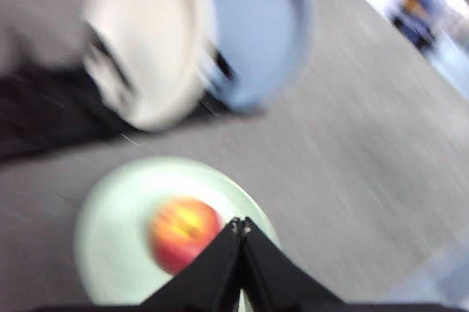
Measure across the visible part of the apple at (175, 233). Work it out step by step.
Actual span ~ 6.8 cm
Edges: (154, 257), (205, 203)
Span in pixels = sqrt((205 - 154)**2 + (257 - 203)**2) = 74 px
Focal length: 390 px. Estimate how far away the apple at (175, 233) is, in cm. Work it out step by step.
Depth = focal length * actual span / span in pixels = 390 * 6.8 / 74 = 35.8 cm
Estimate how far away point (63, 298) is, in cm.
35.1
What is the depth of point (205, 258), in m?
0.100
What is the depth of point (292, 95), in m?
0.658
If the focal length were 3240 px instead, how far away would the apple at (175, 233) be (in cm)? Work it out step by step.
Depth = focal length * actual span / span in pixels = 3240 * 6.8 / 74 = 297.7 cm
